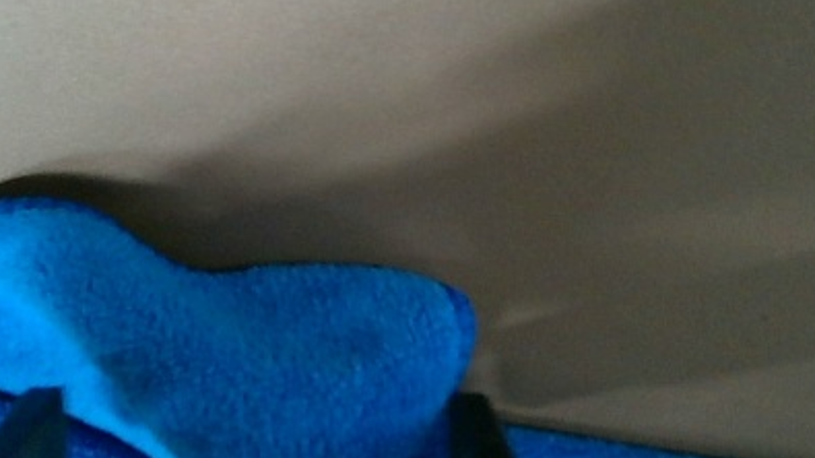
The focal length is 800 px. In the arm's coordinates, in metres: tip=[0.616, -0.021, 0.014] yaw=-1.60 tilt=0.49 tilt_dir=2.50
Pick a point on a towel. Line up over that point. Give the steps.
Towel: pixel (256, 407)
Spot straight below the gripper: (262, 421)
Error right in the picture ≈ 0.004 m
Error up in the picture ≈ 0.017 m
Picture right, in the arm's axes = (cos(yaw), sin(yaw)) = (cos(-1.60), sin(-1.60)) = (-0.029, -1.000)
Picture up, in the arm's axes = (-sin(yaw), cos(yaw)) = (1.000, -0.029)
Move = error right × picture right + error up × picture up = 0.004 × (-0.029, -1.000) + 0.017 × (1.000, -0.029) = (0.017, -0.004) m
Target = tip + move = (0.616, -0.021) + (0.017, -0.004) = (0.633, -0.025) m
Distance to move = √(0.017² + (-0.004)²) = 0.017 m
Lined up before moving (within 0.02 m)? 0.017 < 0.02, so yes
